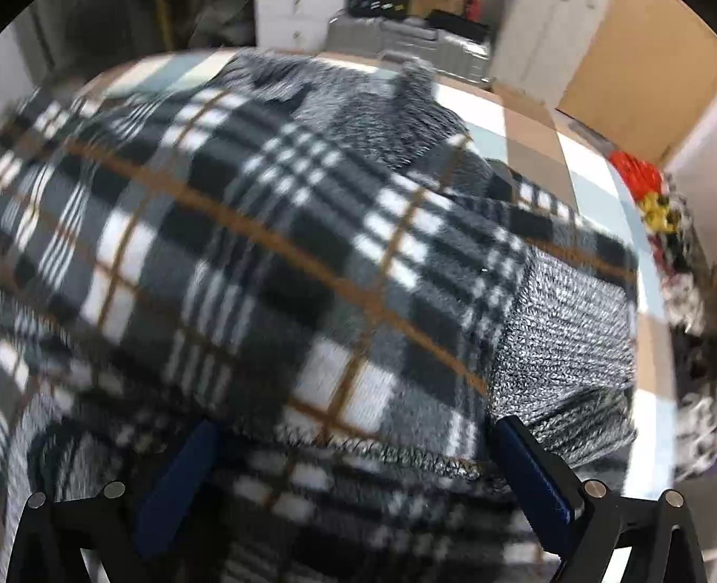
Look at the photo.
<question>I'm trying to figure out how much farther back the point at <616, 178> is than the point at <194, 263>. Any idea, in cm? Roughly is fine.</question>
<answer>11 centimetres</answer>
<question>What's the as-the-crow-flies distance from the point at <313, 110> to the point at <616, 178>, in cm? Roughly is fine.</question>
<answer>25 centimetres</answer>
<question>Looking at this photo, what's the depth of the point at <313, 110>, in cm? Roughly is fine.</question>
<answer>19 centimetres</answer>
